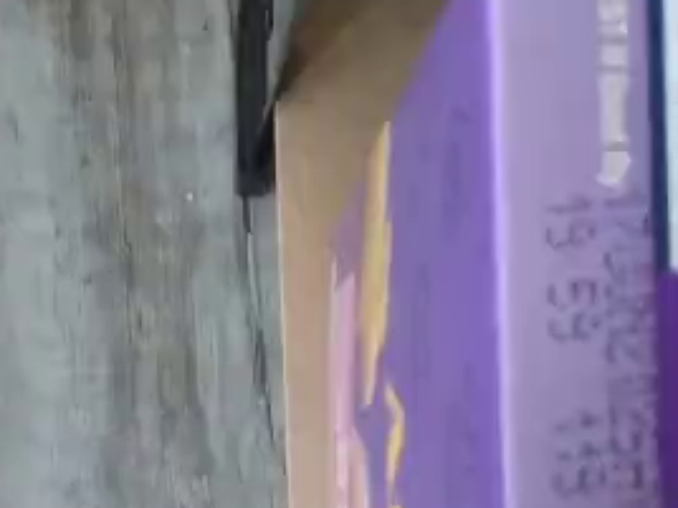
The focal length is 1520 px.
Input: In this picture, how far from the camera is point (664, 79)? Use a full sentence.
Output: From where the picture was taken, point (664, 79) is about 12.7 centimeters away.
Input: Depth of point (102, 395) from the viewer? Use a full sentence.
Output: In this image, the depth of point (102, 395) is roughly 38.8 centimeters.
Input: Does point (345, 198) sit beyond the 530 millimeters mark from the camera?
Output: No
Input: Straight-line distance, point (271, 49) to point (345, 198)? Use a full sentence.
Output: Going straight from point (271, 49) to point (345, 198) covers 3.5 centimeters.
